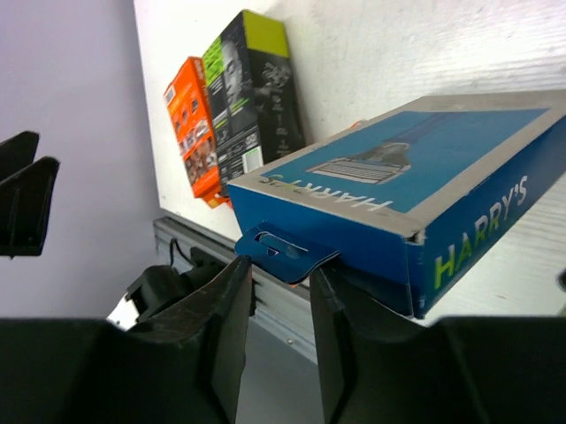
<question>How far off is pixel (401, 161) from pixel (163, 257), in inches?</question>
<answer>30.1 in</answer>
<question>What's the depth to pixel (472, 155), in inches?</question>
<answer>5.8 in</answer>
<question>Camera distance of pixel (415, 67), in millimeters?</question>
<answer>287 mm</answer>
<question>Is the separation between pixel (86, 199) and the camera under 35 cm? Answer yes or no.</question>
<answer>no</answer>
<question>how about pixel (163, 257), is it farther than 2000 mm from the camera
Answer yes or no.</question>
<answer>no</answer>
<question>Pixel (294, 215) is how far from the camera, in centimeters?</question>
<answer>13.8 cm</answer>
